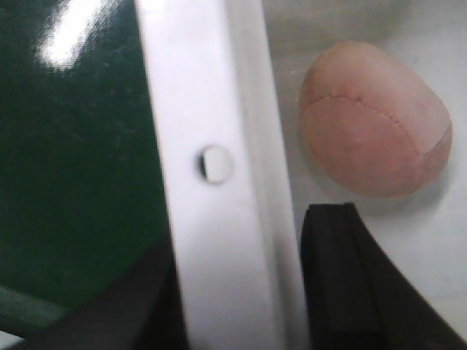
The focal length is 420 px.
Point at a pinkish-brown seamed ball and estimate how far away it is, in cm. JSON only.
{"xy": [373, 121], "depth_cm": 20.6}
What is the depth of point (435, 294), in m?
0.287
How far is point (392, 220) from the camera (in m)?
0.285
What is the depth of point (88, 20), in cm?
29.5
